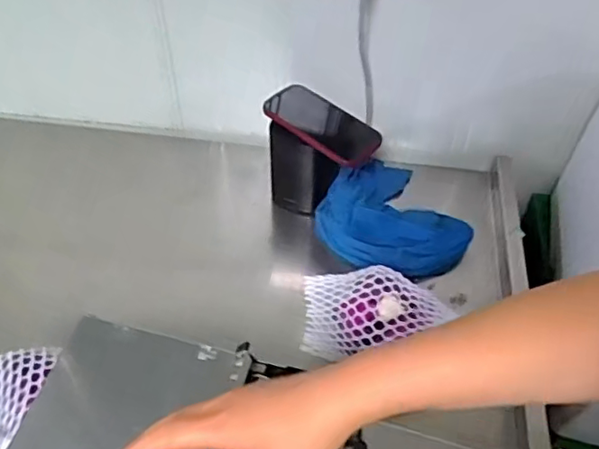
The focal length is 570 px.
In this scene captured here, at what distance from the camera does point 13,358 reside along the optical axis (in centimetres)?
57.7

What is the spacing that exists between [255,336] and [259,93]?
56.9 centimetres

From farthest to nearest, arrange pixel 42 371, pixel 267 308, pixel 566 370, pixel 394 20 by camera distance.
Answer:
1. pixel 267 308
2. pixel 394 20
3. pixel 42 371
4. pixel 566 370

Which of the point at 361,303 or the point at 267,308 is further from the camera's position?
the point at 267,308

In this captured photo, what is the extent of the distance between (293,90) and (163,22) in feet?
0.699

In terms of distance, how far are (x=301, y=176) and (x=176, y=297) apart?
530mm

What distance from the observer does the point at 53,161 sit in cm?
105.2

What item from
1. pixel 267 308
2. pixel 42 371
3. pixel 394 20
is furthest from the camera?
pixel 267 308

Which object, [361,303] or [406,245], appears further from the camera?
[406,245]

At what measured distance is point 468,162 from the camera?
0.961 metres

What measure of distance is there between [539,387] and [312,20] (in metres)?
0.602

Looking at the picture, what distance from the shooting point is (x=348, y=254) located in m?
0.802

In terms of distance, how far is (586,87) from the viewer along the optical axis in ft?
2.806

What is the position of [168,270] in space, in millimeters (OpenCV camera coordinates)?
(-279, 99, 1191)

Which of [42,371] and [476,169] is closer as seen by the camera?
[42,371]

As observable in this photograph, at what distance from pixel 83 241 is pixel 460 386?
0.958 metres

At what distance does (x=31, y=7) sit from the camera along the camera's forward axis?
829 mm

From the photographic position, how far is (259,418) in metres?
0.378

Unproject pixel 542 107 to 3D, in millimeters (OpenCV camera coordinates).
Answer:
(368, -177, 885)

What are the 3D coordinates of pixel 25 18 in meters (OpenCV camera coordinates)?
(-0.419, -0.316, 0.845)

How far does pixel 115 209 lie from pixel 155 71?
1.131 feet

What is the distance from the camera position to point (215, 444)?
14.67 inches

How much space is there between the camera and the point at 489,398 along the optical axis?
1.274 ft
